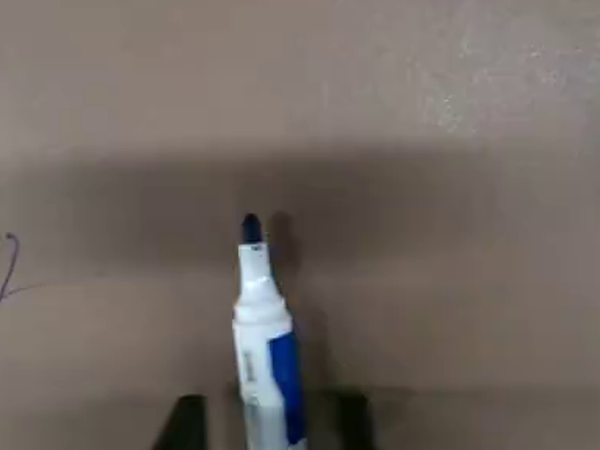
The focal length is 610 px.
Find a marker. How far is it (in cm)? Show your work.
Location: (267, 340)
Opposite edges: (241, 401), (302, 395)
Apparent span = sqrt((302 - 241)**2 + (401 - 395)**2) = 61 px
True span ~ 1.5 cm
Depth = focal length * true span / apparent span = 610 * 1.5 / 61 = 15.0 cm
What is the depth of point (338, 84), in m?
0.150
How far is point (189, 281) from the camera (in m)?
0.161
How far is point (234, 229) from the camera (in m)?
0.158
